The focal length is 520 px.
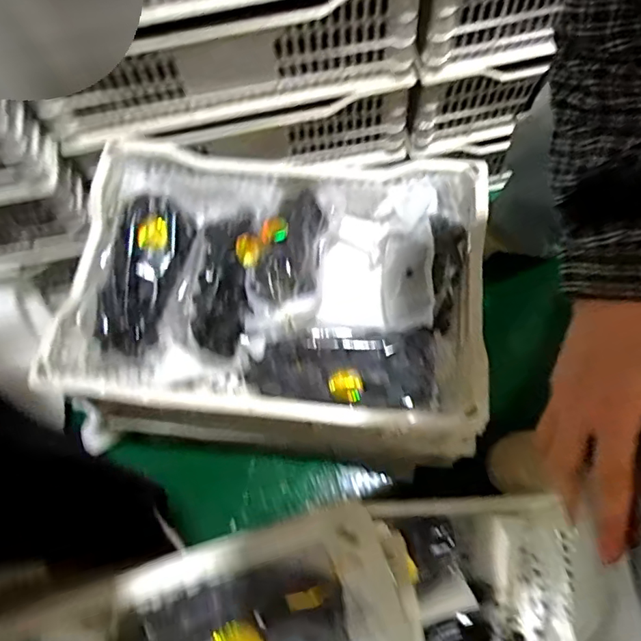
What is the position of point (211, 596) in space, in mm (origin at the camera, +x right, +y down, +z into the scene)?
(-90, 229, 431)

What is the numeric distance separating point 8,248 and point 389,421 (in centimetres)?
63.2

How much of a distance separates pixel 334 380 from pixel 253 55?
423mm

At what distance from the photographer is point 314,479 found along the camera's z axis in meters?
0.842

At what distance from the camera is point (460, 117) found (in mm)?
844

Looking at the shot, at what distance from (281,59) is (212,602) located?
626 millimetres

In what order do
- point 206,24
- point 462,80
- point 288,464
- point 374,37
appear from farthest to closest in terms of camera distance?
1. point 288,464
2. point 462,80
3. point 374,37
4. point 206,24

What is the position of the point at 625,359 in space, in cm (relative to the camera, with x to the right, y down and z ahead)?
(18.1, 2.3, 30.7)

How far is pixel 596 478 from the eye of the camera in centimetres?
30.6

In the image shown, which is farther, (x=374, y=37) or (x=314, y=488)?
(x=314, y=488)

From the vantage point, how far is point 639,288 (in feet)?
0.984

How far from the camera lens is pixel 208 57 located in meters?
0.639

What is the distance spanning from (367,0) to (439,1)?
9.1 centimetres

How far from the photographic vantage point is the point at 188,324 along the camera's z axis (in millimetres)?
648

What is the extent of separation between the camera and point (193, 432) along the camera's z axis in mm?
744

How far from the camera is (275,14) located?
603 millimetres

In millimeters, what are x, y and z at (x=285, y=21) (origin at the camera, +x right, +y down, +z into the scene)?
(-42, -357, 620)

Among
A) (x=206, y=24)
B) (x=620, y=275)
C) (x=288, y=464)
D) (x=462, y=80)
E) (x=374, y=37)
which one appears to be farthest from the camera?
(x=288, y=464)

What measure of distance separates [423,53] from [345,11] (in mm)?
130

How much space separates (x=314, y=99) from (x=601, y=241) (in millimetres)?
547

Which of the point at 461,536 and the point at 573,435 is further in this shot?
the point at 461,536

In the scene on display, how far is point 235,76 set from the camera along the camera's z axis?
679mm

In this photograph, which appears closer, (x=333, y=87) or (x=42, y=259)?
(x=333, y=87)
